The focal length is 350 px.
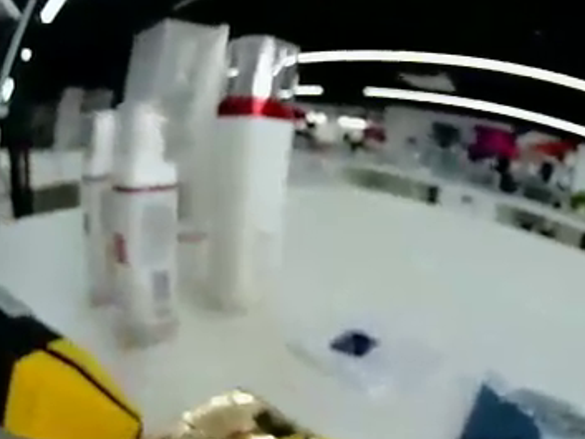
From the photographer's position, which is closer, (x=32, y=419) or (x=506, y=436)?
(x=32, y=419)

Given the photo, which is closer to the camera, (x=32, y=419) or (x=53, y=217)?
(x=32, y=419)

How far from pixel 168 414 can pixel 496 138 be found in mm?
4589

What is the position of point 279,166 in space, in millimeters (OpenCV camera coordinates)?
(-8, -31, 206)

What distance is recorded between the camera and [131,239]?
0.155 meters

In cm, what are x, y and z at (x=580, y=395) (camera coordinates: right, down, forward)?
(17.3, 9.5, 13.7)

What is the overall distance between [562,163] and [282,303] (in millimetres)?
4570

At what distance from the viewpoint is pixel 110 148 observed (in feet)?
0.632

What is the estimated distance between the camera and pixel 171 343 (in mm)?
174

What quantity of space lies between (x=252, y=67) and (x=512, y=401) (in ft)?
0.752

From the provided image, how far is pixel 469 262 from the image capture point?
1.246ft

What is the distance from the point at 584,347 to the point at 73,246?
48.1cm

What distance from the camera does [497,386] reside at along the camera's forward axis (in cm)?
14.8

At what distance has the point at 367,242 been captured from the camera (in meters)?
0.413

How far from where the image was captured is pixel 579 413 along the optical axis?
116mm

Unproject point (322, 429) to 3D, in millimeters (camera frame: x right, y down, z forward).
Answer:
(11, 83, 122)

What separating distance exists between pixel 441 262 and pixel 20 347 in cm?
38.1

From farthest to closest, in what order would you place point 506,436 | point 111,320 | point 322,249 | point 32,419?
point 322,249
point 111,320
point 506,436
point 32,419

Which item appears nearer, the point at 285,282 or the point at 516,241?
the point at 285,282

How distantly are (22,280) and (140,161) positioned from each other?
0.614ft

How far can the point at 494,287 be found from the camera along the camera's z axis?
308 mm

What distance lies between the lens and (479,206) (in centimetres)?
201.7

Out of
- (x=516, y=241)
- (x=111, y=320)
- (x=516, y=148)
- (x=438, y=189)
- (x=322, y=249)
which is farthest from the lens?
(x=516, y=148)
